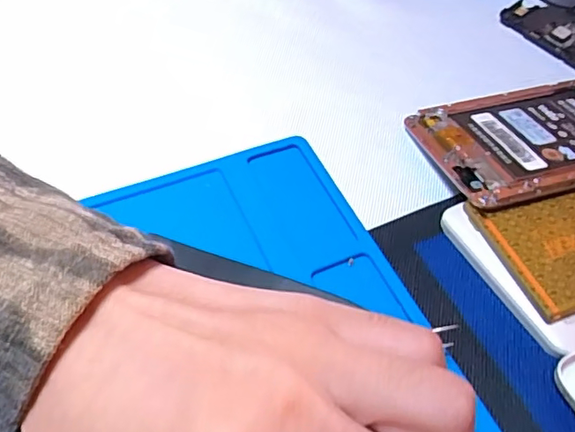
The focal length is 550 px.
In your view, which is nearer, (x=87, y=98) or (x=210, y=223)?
(x=210, y=223)

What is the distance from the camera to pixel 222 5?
1.098 ft

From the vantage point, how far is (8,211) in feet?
0.55

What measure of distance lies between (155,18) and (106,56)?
0.164ft

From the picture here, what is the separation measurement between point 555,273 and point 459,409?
10.5 cm

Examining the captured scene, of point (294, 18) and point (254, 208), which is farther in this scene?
point (294, 18)

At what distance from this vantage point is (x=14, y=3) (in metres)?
0.34

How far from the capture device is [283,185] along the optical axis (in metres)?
0.23

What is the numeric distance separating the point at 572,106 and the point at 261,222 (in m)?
0.16

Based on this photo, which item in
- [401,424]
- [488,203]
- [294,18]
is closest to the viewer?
[401,424]

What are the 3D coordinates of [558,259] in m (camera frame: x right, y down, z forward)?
(0.102, 0.016, 0.202)

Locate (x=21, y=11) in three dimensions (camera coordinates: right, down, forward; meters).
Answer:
(-0.166, -0.127, 0.346)

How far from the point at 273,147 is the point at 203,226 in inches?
1.95

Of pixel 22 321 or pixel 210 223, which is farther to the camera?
pixel 210 223

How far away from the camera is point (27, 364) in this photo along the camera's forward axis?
0.465ft

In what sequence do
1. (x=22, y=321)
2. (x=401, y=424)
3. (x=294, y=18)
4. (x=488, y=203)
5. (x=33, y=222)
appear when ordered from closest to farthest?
(x=401, y=424) < (x=22, y=321) < (x=33, y=222) < (x=488, y=203) < (x=294, y=18)

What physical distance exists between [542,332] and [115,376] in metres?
0.14

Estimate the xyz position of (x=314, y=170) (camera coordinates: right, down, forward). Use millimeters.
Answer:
(12, -20, 237)

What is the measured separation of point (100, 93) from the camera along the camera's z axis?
0.40 m

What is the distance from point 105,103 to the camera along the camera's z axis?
403mm

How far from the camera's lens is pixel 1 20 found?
1.134ft

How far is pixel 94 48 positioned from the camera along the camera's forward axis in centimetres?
37.3

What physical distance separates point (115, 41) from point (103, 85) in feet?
0.12
